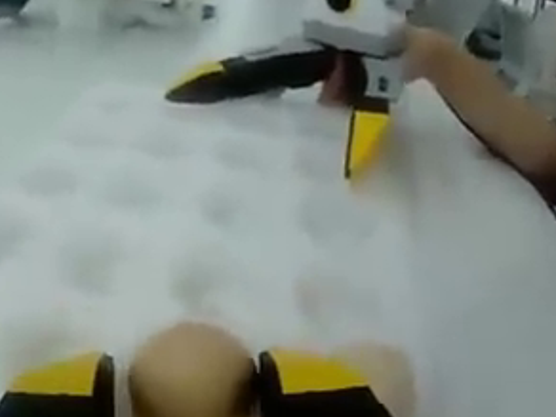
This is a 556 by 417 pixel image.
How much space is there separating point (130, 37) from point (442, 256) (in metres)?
0.539

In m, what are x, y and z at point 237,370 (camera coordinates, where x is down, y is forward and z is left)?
(0.045, 0.105, 0.009)

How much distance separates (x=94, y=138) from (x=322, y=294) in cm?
17.3

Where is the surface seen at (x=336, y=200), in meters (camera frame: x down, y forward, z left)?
(-0.004, 0.224, -0.033)

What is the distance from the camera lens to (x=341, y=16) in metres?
0.273

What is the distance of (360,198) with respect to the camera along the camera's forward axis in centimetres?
22.9

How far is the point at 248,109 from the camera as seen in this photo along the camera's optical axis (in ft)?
0.983

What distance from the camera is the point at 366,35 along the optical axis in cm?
27.3

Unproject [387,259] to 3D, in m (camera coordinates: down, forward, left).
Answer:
(0.025, 0.189, -0.053)

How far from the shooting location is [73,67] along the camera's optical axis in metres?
0.414

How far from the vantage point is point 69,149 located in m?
0.220

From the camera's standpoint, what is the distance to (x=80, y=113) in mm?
261

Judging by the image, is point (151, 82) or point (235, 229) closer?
point (235, 229)

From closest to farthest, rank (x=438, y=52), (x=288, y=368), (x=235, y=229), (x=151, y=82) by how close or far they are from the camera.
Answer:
1. (x=288, y=368)
2. (x=235, y=229)
3. (x=438, y=52)
4. (x=151, y=82)

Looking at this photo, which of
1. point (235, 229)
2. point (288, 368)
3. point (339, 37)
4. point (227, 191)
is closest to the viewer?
point (288, 368)

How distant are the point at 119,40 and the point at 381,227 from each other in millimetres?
495

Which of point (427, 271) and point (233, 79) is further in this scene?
point (233, 79)

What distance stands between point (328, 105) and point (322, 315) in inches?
8.51

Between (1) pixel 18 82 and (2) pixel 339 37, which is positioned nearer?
(2) pixel 339 37

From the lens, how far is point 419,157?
0.352m

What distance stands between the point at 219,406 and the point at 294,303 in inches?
2.65

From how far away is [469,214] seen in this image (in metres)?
0.289

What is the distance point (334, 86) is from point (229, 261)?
20.5 cm
